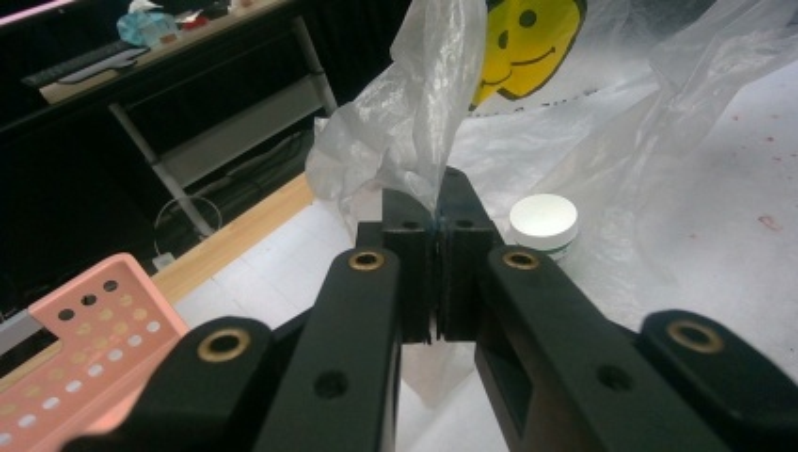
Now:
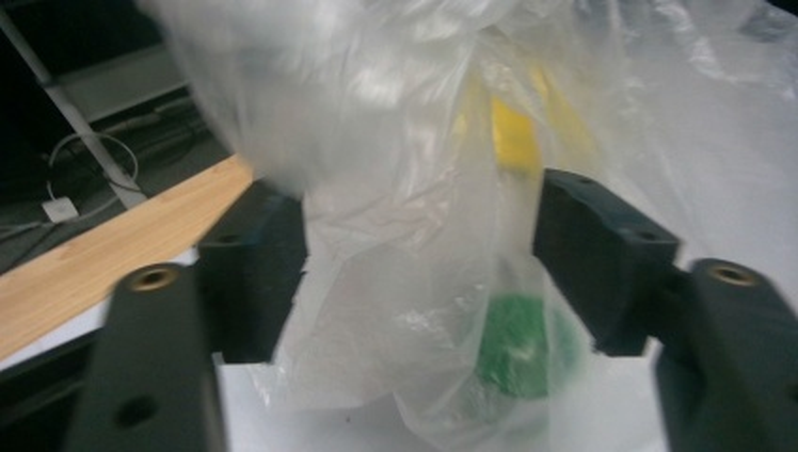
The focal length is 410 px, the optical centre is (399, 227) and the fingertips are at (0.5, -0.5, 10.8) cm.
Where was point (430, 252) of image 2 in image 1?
[439, 152]
